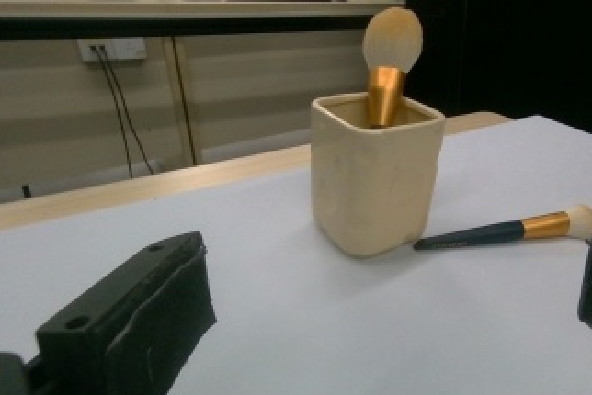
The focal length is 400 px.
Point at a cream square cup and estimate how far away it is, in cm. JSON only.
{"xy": [372, 162], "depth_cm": 26.7}
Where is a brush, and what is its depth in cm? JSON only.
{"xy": [572, 223], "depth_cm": 35.2}
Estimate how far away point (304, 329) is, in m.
0.255
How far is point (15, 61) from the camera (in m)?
1.062
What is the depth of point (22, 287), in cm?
27.2
